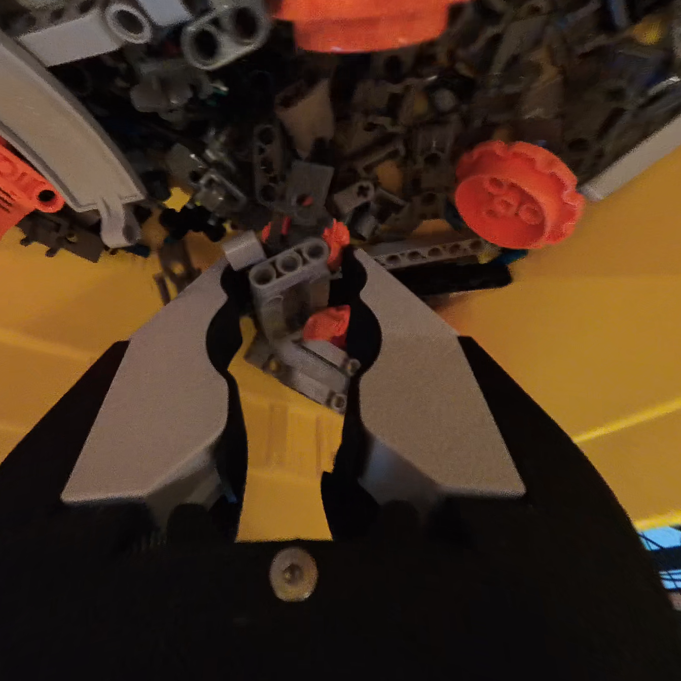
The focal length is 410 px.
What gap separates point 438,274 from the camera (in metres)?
0.164

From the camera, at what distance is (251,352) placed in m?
0.157

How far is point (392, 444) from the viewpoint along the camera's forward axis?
0.073m

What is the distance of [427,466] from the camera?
0.071 meters

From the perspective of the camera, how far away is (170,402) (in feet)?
0.253

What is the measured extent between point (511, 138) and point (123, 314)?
0.144m

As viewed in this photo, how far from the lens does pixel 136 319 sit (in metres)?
0.147

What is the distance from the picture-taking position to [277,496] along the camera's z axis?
0.156m

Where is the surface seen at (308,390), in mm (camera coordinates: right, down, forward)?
(-14, 18, 158)

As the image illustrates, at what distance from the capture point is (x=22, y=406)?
0.117m

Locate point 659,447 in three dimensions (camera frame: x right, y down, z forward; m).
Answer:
(0.085, 0.028, 0.126)

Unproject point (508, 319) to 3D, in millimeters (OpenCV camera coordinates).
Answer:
(64, -10, 167)

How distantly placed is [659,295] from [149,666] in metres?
0.148

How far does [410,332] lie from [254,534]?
9.5 cm

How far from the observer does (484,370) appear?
0.090 metres

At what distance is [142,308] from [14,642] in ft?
0.396
